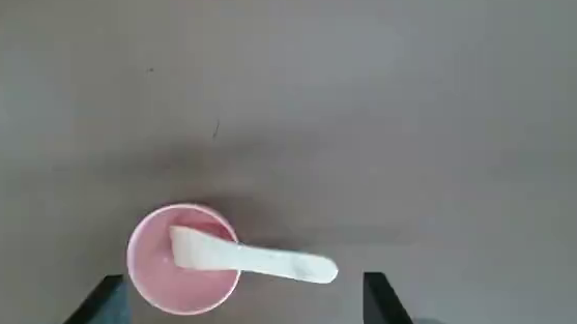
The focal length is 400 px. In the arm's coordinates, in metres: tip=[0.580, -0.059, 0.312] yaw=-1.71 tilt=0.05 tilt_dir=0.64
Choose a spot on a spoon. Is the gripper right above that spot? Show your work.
Spoon: at (199, 249)
Spot straight below the gripper: (273, 161)
Offset right in the picture ≈ -0.082 m
Offset up in the picture ≈ -0.094 m
Picture right, in the arm's axes = (cos(yaw), sin(yaw)) = (cos(-1.71), sin(-1.71)) = (-0.139, -0.990)
Picture up, in the arm's axes = (-sin(yaw), cos(yaw)) = (0.990, -0.139)
Move = offset right × picture right + offset up × picture up = -0.082 × (-0.139, -0.990) + (-0.094) × (0.990, -0.139) = (-0.082, 0.094) m
Goal = tip + move = (0.580, -0.059) + (-0.082, 0.094) = (0.498, 0.035) m
Length of the move = √((-0.082)² + 0.094²) = 0.125 m
Lined up (within 0.02 m)? 0.125 ≥ 0.02, so no
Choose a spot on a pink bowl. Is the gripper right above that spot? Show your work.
Pink bowl: at (178, 291)
Spot straight below the gripper: (273, 161)
Offset right in the picture ≈ -0.105 m
Offset up in the picture ≈ -0.139 m
Picture right, in the arm's axes = (cos(yaw), sin(yaw)) = (cos(-1.71), sin(-1.71)) = (-0.139, -0.990)
Picture up, in the arm's axes = (-sin(yaw), cos(yaw)) = (0.990, -0.139)
Move = offset right × picture right + offset up × picture up = -0.105 × (-0.139, -0.990) + (-0.139) × (0.990, -0.139) = (-0.123, 0.123) m
Goal = tip + move = (0.580, -0.059) + (-0.123, 0.123) = (0.457, 0.064) m
Length of the move = √((-0.123)² + 0.123²) = 0.174 m
Lined up (within 0.02 m)? 0.174 ≥ 0.02, so no
